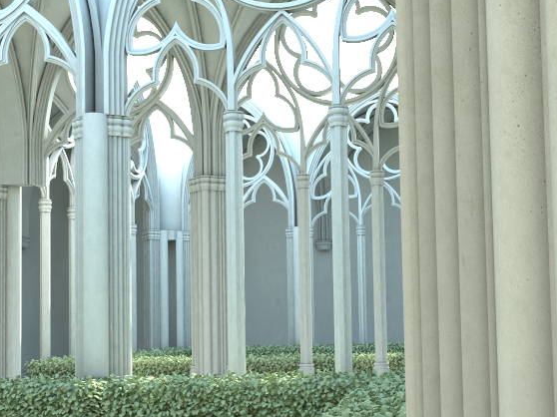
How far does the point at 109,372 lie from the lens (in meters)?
10.7

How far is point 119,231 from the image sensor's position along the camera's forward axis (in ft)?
35.9

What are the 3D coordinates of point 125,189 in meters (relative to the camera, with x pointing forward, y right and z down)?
(11.05, -1.86, -0.23)

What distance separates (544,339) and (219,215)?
46.0ft

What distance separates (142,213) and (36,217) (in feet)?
12.4

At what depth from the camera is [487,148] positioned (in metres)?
1.70

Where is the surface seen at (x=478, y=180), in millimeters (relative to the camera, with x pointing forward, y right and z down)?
(1728, 395, -57)

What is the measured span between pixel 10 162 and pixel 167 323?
28.4 ft

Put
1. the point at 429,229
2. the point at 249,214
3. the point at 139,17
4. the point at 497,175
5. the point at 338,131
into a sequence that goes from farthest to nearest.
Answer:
1. the point at 249,214
2. the point at 139,17
3. the point at 338,131
4. the point at 429,229
5. the point at 497,175

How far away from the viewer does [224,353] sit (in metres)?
15.2

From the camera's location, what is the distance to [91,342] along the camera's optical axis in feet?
34.7

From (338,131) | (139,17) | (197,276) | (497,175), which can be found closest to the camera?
(497,175)

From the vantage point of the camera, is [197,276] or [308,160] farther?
[308,160]

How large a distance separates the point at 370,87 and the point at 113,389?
302 inches

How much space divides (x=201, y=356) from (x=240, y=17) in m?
5.74

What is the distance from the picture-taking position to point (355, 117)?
2535 cm

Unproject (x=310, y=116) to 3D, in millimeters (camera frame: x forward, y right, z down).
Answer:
(25628, 945, -2637)

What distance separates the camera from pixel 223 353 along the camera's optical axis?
49.9 feet

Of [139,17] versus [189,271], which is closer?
[139,17]

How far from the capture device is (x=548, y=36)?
5.19 feet

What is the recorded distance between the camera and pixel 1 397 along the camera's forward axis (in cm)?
1017

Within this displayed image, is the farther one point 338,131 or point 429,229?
point 338,131

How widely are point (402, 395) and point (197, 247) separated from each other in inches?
361
